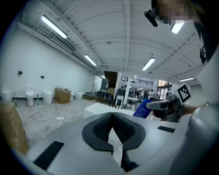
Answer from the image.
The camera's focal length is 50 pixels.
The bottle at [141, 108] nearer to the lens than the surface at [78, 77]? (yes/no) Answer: Yes.
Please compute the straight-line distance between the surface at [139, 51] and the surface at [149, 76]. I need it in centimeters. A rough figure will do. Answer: 262
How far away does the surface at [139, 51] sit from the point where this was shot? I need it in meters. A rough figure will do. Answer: 1.74
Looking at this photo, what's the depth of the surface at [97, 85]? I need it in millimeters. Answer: 5874
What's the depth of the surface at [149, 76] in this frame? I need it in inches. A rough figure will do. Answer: 139
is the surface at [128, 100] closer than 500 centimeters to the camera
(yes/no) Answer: Yes.
